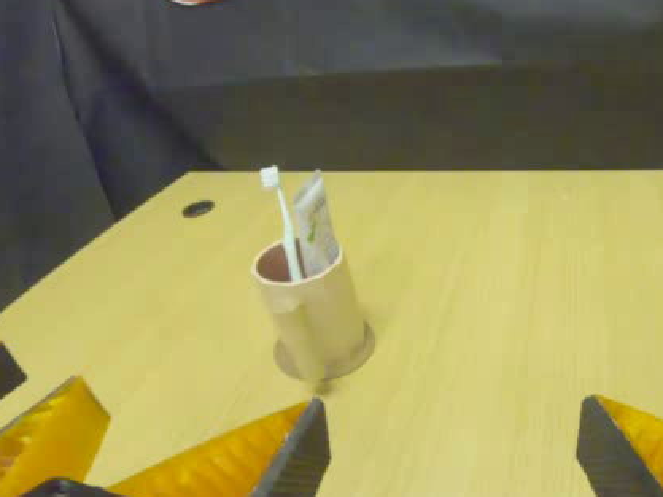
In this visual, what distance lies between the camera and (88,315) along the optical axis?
1.878 feet

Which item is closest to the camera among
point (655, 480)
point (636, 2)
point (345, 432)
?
point (655, 480)

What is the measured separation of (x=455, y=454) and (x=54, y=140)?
93.5cm

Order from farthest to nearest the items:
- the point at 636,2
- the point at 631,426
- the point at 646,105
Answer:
the point at 646,105
the point at 636,2
the point at 631,426

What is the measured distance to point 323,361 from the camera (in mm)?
401

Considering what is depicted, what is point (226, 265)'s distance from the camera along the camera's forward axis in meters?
0.622

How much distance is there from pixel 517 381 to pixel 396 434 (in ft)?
0.347

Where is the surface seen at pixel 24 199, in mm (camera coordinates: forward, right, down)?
(909, -645, -86)

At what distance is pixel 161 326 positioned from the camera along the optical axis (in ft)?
1.746

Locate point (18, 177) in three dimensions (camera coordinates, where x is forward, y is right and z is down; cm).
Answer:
(88.5, -65.2, -13.3)

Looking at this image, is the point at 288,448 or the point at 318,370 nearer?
the point at 288,448

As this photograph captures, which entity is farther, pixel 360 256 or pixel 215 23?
pixel 215 23

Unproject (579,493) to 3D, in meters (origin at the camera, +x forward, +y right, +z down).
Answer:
(0.267, 0.145, 0.187)

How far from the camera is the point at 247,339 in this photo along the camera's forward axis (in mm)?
491

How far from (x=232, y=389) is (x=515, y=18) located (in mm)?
546

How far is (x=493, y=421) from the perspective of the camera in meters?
0.342

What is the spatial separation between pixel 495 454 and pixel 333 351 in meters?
0.157

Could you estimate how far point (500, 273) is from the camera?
500 mm

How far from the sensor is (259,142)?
31.48 inches

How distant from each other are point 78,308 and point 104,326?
0.229 ft

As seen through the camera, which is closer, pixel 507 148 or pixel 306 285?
pixel 306 285

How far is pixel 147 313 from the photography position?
1.828 feet

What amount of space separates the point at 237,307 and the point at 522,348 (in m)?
0.296
